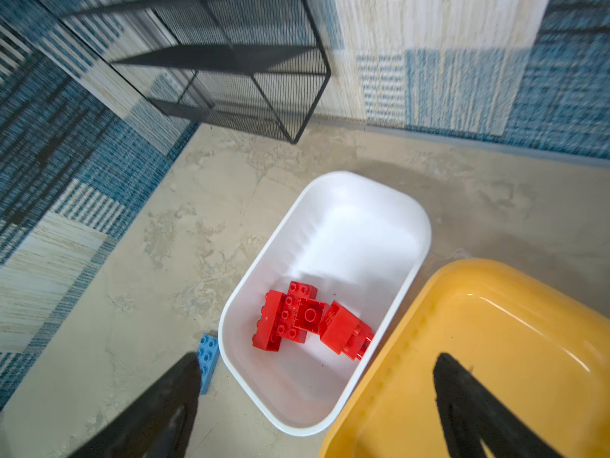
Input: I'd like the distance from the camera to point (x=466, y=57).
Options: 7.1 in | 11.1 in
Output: 11.1 in
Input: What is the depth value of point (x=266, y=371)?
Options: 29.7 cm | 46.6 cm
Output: 29.7 cm
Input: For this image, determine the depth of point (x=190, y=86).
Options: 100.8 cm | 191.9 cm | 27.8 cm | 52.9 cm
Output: 52.9 cm
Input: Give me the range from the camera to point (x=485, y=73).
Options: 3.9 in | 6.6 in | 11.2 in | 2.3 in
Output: 11.2 in
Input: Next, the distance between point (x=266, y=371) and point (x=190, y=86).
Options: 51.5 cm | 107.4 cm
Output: 51.5 cm
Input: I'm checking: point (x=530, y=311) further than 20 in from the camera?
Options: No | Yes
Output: No
